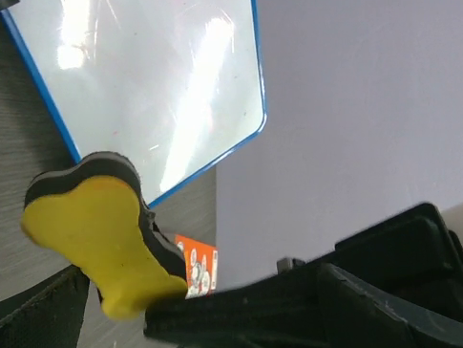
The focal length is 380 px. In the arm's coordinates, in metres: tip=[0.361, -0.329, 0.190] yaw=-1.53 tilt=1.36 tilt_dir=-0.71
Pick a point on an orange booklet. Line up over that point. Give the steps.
Orange booklet: at (199, 254)
Going straight down, the gripper lands at: (182, 267)
Error right in the picture ≈ 0.405 m
Error up in the picture ≈ -0.068 m, ignoring height (the point only appears above the landing spot because of the viewpoint)
Picture right, in the arm's axes = (cos(yaw), sin(yaw)) = (cos(-1.53), sin(-1.53)) = (0.041, -0.999)
Picture up, in the arm's axes = (-sin(yaw), cos(yaw)) = (0.999, 0.041)
Move = error right * picture right + error up * picture up = 0.405 * (0.041, -0.999) + (-0.068) * (0.999, 0.041) = (-0.051, -0.407) m
New position = tip + move = (0.361, -0.329) + (-0.051, -0.407) = (0.310, -0.736) m
Distance to move = sqrt((-0.051)^2 + (-0.407)^2) = 0.410 m
Lined up before the move (within 0.02 m)? 0.410 >= 0.02, so no
